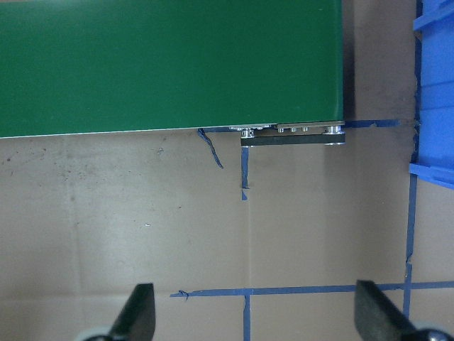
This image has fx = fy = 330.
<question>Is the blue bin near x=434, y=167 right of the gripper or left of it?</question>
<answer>right</answer>
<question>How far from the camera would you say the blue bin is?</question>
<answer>about 40 cm</answer>
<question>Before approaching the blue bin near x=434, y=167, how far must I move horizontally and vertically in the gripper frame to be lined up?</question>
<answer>right: 24 cm; up: 4 cm</answer>
